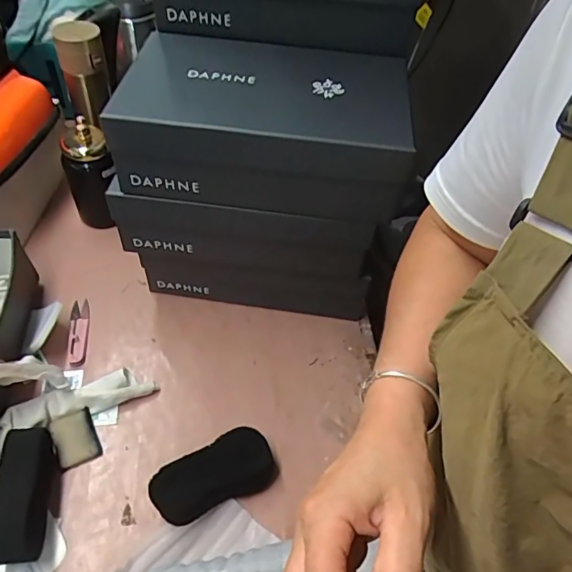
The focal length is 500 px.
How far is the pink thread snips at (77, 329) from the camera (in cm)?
65.2
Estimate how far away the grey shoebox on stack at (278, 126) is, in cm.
55.1
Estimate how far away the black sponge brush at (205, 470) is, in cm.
53.7
